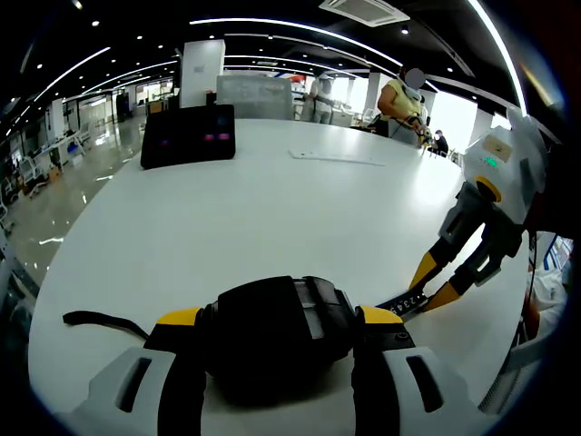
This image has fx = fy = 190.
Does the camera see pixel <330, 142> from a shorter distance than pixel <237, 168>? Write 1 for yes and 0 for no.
0

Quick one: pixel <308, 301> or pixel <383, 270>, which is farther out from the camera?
Pixel <383, 270> is more distant.

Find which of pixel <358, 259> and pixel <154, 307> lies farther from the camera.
Pixel <358, 259> is further.

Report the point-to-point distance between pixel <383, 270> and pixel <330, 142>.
It comes to 22.9in.

